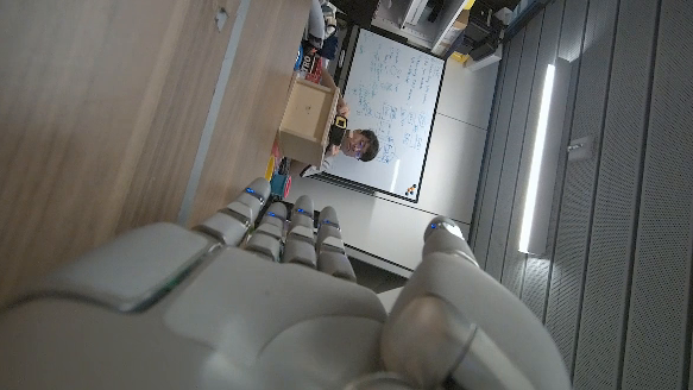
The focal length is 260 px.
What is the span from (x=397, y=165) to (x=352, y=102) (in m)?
0.589

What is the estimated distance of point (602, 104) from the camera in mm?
1473

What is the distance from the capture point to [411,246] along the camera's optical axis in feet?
7.414

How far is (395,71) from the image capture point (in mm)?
2193

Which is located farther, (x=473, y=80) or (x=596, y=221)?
(x=473, y=80)

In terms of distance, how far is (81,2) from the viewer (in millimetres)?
113

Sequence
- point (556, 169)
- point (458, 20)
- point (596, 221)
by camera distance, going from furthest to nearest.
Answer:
point (458, 20)
point (556, 169)
point (596, 221)

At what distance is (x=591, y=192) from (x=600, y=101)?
0.501 metres

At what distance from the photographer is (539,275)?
1.593 metres

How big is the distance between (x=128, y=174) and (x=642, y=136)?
1.923 metres

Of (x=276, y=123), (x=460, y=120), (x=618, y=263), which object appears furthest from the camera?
(x=460, y=120)

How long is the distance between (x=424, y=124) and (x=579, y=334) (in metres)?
1.596

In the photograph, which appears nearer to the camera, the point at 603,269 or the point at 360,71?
the point at 603,269

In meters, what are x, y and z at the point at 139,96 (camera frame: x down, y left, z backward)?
(-0.051, 0.116, -0.154)

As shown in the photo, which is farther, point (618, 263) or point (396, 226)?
point (396, 226)

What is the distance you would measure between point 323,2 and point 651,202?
5.239 ft

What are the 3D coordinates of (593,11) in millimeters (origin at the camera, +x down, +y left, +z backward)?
(-1104, -1615, -1687)

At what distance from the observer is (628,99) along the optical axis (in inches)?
52.95

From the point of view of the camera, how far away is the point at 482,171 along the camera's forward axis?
7.944 feet

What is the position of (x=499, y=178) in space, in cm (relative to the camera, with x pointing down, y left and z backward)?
(-12.2, -128.7, -216.0)

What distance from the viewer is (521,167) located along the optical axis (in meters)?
1.967

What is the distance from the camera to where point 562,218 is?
5.041 ft

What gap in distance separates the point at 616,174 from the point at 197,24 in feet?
6.126
